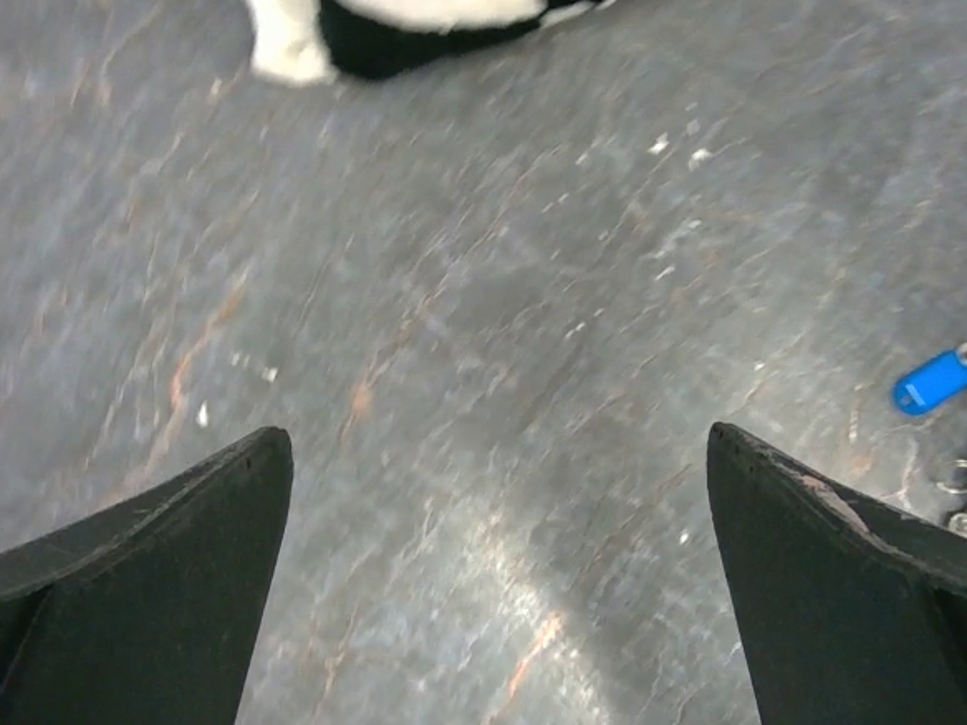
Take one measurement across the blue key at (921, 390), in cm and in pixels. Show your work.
Real size ≈ 4.6 cm
Endpoints: (896, 407), (966, 363)
Apparent size = √((966 − 896)² + (407 − 363)²) = 83 px
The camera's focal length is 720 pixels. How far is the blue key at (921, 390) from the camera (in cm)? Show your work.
Depth = focal length × real size / apparent size = 720 × 4.6 / 83 = 39.9 cm
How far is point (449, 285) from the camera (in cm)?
42.2
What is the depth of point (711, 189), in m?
0.42
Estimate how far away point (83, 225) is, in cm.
44.1
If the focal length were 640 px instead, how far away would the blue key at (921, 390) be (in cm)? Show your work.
Depth = focal length × real size / apparent size = 640 × 4.6 / 83 = 35.5 cm
